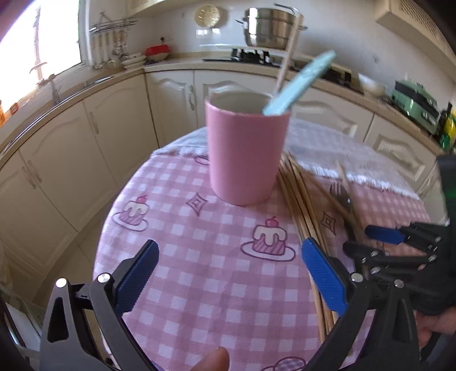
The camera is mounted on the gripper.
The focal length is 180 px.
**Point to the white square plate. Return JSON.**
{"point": null}

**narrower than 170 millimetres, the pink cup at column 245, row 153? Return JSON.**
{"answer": true}

